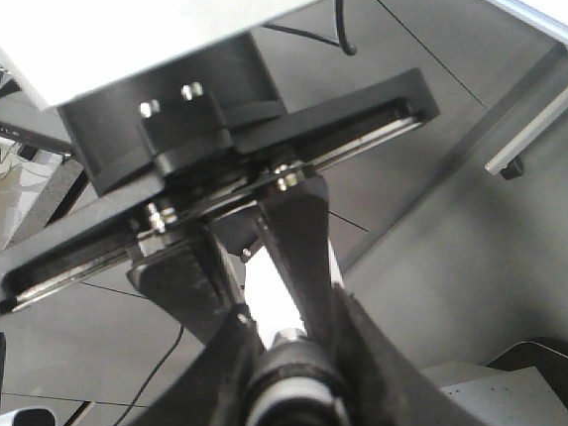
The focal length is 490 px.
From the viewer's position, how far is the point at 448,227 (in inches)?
47.47

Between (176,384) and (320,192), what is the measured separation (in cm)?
8.5

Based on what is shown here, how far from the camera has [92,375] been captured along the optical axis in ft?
4.129

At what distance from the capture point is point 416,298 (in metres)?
1.208

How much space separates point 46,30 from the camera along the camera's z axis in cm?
8.5

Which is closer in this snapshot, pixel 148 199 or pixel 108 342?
pixel 148 199

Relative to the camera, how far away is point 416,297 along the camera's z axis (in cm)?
120.9

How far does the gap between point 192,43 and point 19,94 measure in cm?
33.4

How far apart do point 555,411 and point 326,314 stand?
2.941 ft

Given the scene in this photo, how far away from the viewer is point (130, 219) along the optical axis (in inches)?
6.05

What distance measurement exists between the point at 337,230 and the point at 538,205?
459 millimetres

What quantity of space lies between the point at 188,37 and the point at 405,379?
2.82 inches

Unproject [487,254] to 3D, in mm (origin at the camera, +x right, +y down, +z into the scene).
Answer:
(465, 94, 1120)

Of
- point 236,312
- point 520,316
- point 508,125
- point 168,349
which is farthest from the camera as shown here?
point 168,349

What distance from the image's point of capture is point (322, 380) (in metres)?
0.079

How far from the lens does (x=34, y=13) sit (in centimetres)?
8.3

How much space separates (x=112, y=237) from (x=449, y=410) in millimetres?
122

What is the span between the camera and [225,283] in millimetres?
150

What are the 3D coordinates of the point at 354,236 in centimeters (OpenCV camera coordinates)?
(18.5, 6.1, 128.3)

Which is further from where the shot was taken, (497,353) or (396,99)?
(497,353)

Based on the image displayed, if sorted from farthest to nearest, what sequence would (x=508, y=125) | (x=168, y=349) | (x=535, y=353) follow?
(x=168, y=349), (x=508, y=125), (x=535, y=353)

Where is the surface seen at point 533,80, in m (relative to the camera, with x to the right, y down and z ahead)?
(0.565, -0.299, 1.104)

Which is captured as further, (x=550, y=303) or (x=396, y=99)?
(x=550, y=303)
